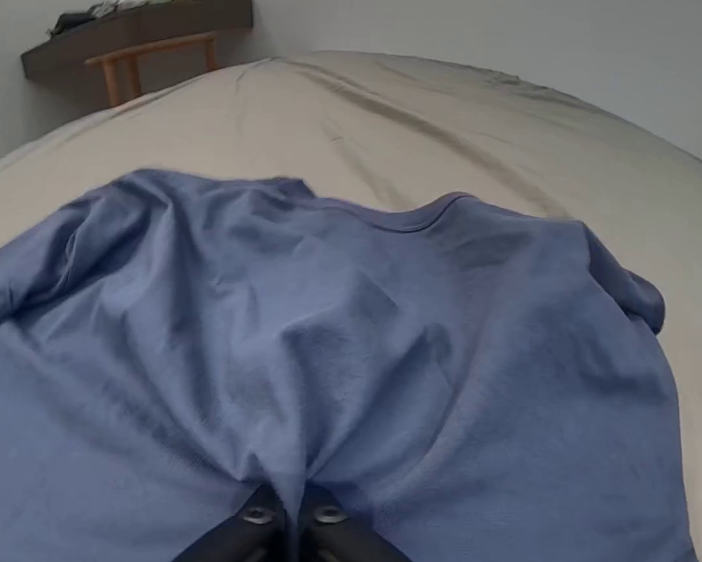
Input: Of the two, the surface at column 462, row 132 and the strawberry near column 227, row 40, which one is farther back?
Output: Strawberry not visible
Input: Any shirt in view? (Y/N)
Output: Y
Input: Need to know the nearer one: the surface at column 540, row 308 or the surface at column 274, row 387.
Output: The surface at column 274, row 387
